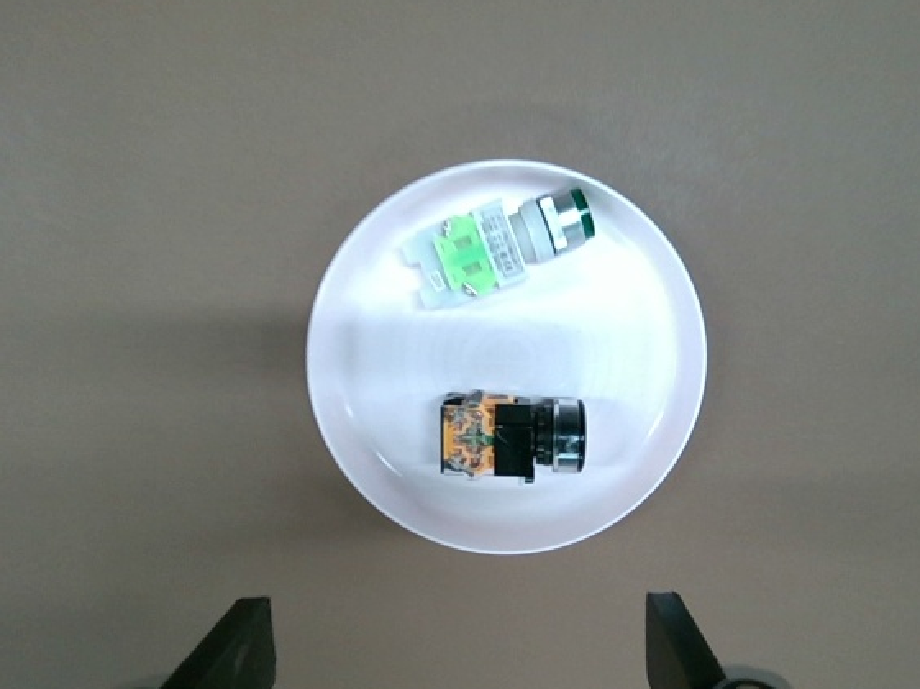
**Question:** Which is smaller in real life, the green component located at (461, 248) or the white-looking plate located at (604, 327)?
Options: the white-looking plate | the green component
**Answer:** the green component

**Question:** To place the white-looking plate located at (604, 327) at the horizontal centre of the image, should we move it left or right?
Options: right | left
**Answer:** left

**Question:** To get to the green component, must the white-looking plate located at (604, 327) move right or left in the picture?
Options: left | right
**Answer:** left

